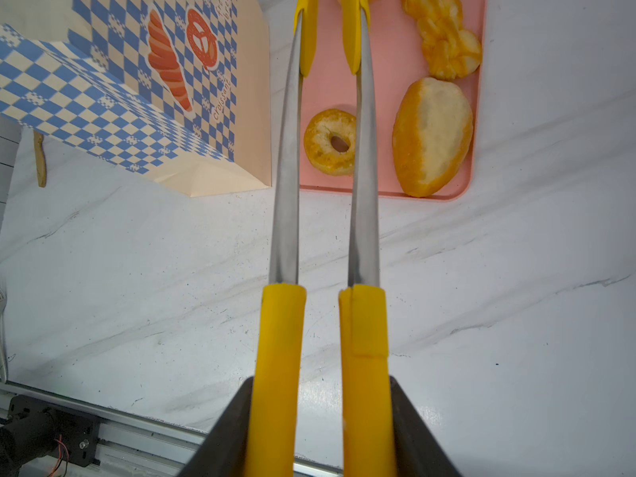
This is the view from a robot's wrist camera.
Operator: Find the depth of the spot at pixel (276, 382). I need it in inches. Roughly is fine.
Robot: about 3 in
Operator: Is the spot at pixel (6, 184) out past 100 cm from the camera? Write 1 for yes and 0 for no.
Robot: 0
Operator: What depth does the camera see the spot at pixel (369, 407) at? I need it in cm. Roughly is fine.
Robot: about 7 cm
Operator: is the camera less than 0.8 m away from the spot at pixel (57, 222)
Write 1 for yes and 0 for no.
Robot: 1
